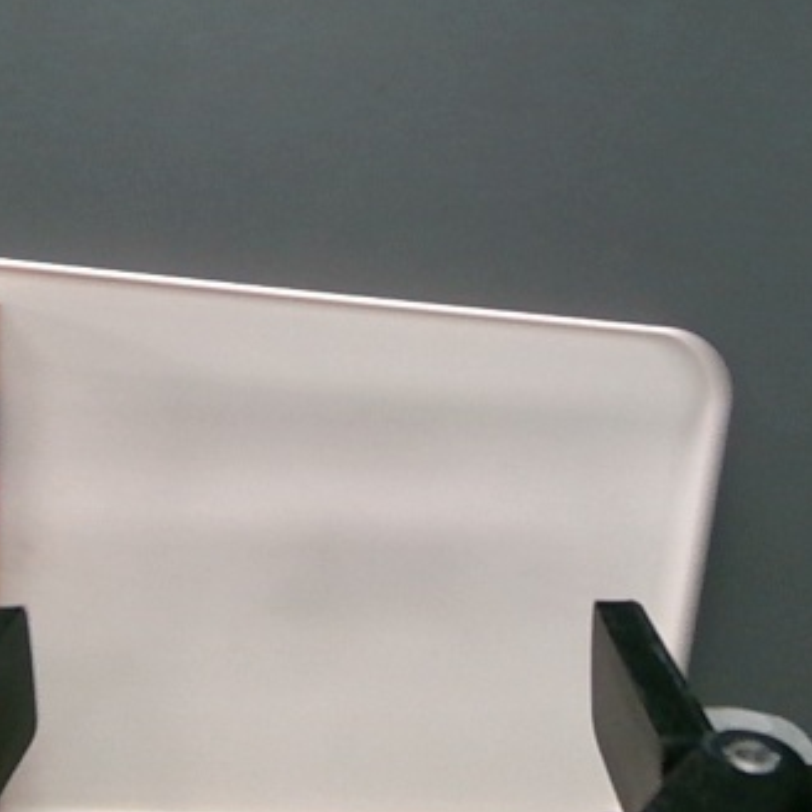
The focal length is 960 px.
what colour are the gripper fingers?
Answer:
The gripper fingers are black.
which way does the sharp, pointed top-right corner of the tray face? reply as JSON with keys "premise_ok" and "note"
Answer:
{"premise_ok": false, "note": "The tray's top-right corner is rounded, not sharp or pointed."}
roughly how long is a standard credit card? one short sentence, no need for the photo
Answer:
A standard credit card is about 85.6 mm long.
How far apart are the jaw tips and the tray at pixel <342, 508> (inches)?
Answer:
10.2in
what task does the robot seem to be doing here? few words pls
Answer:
Unclear; gripper held over an empty-looking tray
